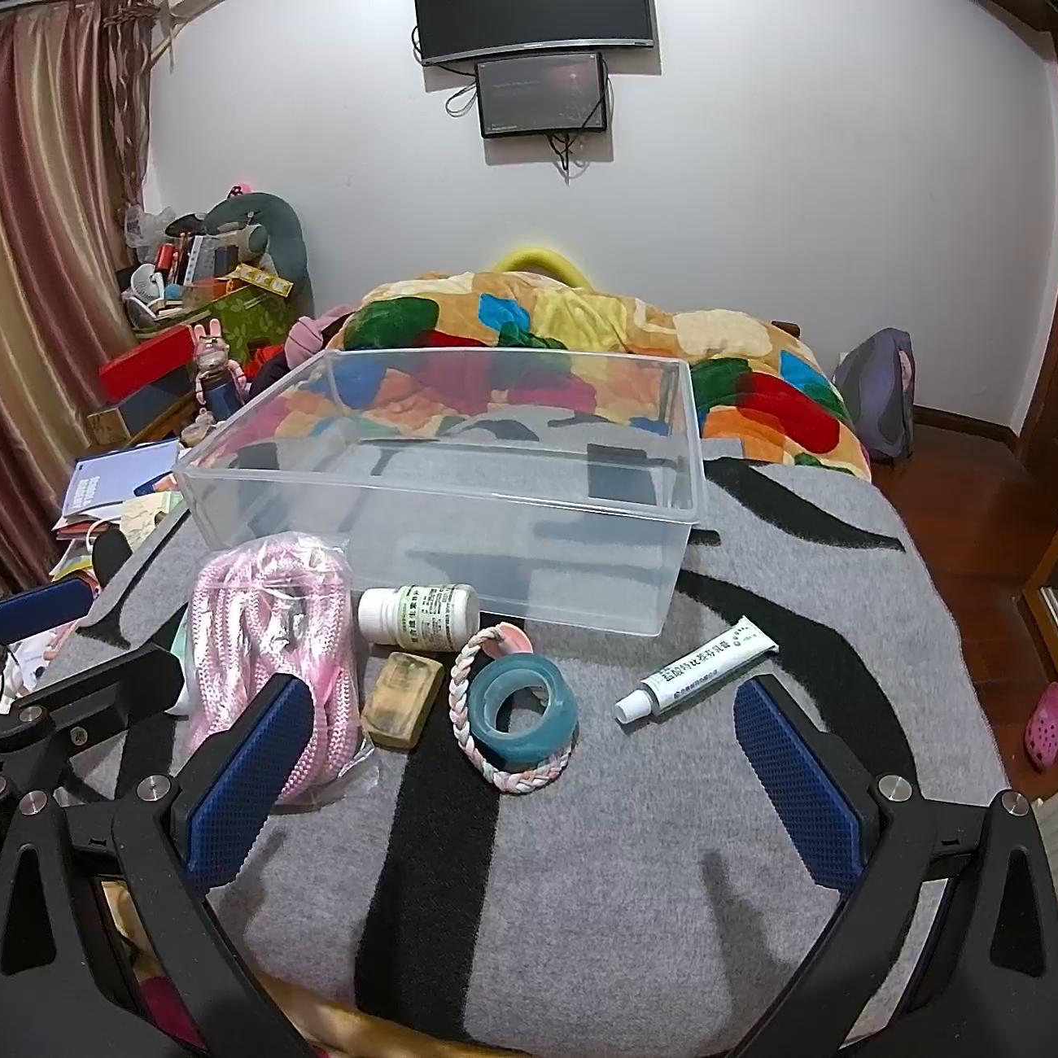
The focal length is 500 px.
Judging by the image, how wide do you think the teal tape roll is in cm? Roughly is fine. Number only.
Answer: 4
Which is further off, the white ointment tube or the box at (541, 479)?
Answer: box
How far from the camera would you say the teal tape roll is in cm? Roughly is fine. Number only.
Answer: 19
